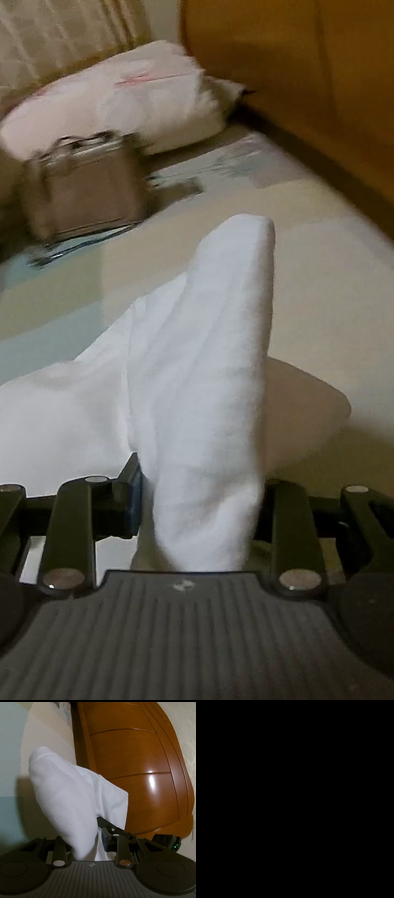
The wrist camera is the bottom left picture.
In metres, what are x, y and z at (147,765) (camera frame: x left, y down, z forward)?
(-0.240, -0.171, 0.495)

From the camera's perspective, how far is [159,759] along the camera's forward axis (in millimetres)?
502

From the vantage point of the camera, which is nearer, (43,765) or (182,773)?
(43,765)

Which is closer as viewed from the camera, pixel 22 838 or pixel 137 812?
pixel 22 838

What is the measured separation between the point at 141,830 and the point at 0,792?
20.21 inches

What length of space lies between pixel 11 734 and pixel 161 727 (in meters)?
0.791

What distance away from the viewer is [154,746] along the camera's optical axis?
1.673ft

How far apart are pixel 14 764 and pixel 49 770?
11.6cm

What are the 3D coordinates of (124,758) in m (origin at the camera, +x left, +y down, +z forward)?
(-0.127, -0.196, 0.496)

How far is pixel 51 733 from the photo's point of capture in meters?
0.288

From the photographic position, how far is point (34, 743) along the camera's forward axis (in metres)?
0.210

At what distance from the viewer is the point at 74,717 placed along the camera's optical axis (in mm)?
522

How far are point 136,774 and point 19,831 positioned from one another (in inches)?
19.39

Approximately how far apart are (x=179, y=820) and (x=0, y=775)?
27.60 inches

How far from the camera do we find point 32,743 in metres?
0.200

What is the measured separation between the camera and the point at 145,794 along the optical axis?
0.483 metres

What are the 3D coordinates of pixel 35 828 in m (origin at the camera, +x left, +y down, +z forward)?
(0.116, 0.053, 0.183)

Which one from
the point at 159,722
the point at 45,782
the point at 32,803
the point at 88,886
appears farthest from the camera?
the point at 159,722

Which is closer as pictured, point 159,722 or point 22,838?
point 22,838

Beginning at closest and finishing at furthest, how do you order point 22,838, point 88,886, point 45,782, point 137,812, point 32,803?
point 88,886, point 45,782, point 22,838, point 32,803, point 137,812

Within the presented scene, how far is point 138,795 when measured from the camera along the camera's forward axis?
48.3 cm

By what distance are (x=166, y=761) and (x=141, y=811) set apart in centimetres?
31.9

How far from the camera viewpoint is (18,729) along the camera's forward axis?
15.3 cm
